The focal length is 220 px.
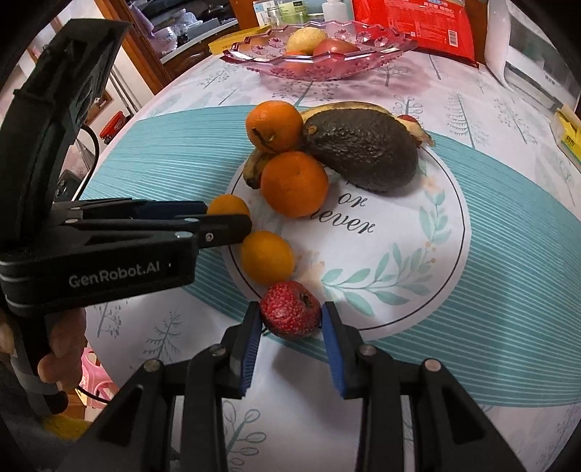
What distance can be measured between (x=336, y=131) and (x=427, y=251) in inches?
3.91

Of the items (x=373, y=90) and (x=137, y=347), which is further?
(x=373, y=90)

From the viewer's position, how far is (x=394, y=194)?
6.01 inches

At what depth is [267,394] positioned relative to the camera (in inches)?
4.63

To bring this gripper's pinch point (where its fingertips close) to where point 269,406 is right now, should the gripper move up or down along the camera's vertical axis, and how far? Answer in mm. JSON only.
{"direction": "down", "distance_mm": 62}

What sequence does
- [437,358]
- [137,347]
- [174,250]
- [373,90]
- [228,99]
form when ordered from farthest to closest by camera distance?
[228,99] > [373,90] > [137,347] > [437,358] > [174,250]

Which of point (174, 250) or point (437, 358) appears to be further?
point (437, 358)

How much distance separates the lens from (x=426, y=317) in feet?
0.382

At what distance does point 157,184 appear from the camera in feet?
0.721

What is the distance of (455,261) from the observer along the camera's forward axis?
124mm

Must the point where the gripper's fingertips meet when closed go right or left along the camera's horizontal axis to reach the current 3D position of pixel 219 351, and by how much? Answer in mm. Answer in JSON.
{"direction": "left", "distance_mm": 29}

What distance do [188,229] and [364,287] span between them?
0.348ft

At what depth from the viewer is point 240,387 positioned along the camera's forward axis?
6.5cm

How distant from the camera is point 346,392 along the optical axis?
6.5 cm

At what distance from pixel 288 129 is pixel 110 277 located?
0.417 feet

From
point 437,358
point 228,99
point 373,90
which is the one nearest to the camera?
point 437,358

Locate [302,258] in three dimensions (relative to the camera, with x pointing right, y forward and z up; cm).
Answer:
(0.7, 14.8, -0.6)

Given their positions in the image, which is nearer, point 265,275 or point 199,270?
point 265,275

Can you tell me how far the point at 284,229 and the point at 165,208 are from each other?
3.50 inches

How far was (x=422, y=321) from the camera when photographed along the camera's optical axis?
116mm

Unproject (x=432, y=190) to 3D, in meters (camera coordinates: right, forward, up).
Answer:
(0.113, 0.147, 0.047)

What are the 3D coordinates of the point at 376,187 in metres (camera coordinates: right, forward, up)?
(0.058, 0.140, 0.042)

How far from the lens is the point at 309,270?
0.145m

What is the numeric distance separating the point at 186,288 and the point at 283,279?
8.4 centimetres

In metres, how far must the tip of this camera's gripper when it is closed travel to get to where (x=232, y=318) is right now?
0.044

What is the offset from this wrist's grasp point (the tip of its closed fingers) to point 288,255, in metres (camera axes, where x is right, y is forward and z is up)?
(-0.003, 0.001, 0.033)

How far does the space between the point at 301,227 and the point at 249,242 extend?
0.043 meters
